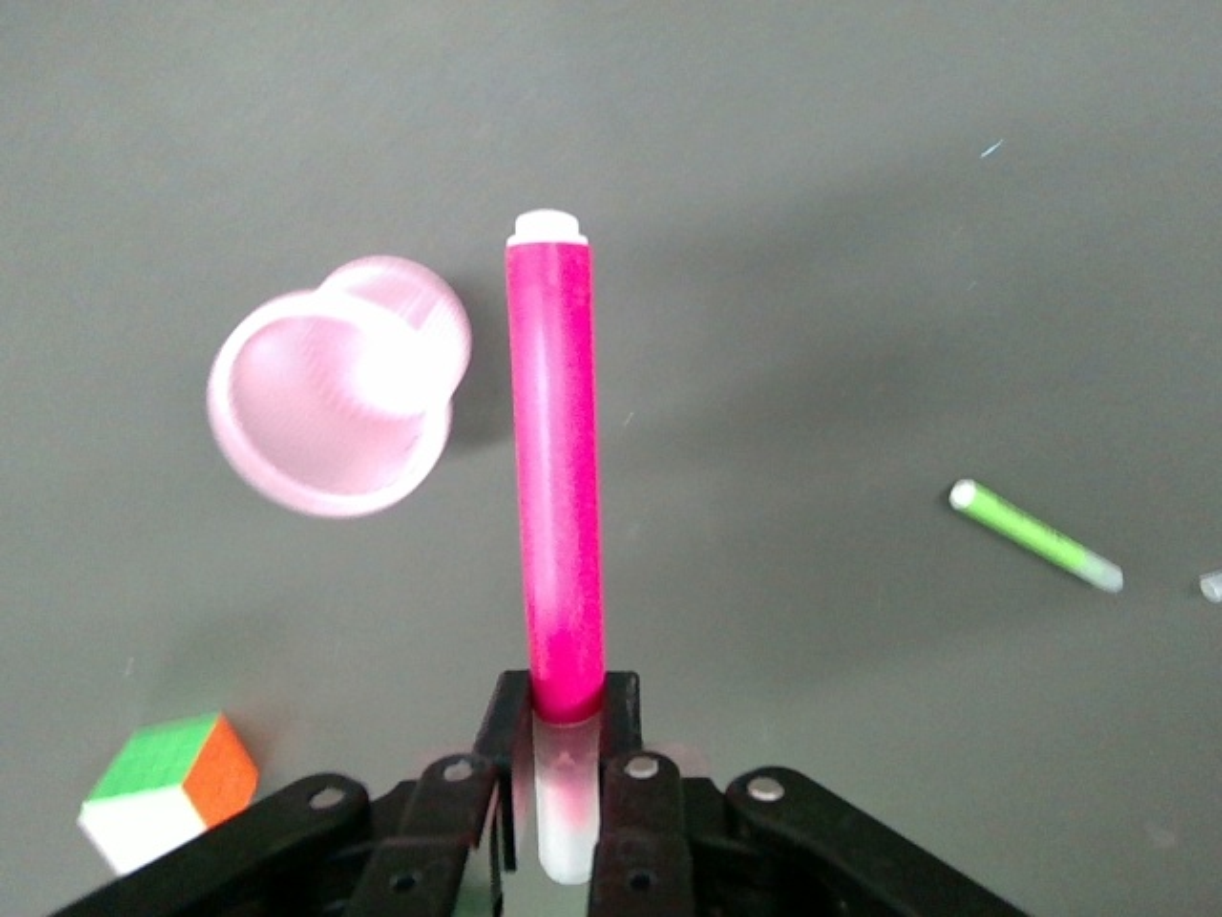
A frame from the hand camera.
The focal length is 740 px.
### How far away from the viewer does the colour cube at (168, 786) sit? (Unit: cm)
roughly 42.5cm

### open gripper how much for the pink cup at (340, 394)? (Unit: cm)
roughly 9.0cm

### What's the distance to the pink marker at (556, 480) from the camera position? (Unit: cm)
roughly 13.5cm

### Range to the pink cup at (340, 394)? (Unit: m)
roughly 0.382m

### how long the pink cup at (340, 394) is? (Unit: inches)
roughly 5.1in

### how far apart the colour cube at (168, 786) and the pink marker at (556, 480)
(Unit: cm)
roughly 42.4cm

